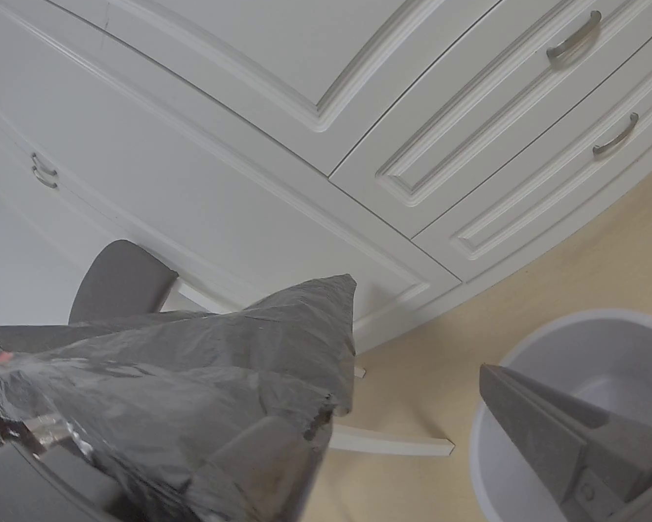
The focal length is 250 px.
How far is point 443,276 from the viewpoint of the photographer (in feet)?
1.61

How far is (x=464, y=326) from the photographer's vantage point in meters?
0.53

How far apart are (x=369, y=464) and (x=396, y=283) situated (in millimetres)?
476

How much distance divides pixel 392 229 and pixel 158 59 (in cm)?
45.7

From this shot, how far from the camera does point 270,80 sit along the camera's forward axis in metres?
0.28

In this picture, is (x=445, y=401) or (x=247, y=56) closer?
(x=247, y=56)

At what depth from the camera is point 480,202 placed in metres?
0.36

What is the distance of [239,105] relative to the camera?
0.31 metres

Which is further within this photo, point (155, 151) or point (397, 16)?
point (155, 151)

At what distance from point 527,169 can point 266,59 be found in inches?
16.09

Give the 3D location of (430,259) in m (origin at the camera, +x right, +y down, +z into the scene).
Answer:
(0.203, -0.002, 0.464)

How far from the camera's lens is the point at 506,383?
0.07 m

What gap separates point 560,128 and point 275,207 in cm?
47.1

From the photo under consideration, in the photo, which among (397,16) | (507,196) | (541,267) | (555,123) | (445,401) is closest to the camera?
(397,16)

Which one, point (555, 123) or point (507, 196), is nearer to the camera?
point (555, 123)

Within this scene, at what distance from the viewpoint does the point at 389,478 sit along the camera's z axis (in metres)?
0.48

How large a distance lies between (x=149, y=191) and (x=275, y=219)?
0.26 m

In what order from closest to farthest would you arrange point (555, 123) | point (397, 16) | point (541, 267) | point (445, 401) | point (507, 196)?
point (397, 16), point (555, 123), point (507, 196), point (541, 267), point (445, 401)

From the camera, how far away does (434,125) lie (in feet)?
0.95

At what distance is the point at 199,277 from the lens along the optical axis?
60.3 centimetres

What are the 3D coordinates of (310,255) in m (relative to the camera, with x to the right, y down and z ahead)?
(-0.030, -0.010, 0.496)

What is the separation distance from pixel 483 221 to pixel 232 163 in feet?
1.41

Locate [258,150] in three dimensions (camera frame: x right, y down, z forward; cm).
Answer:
(-10.3, -16.3, 35.4)
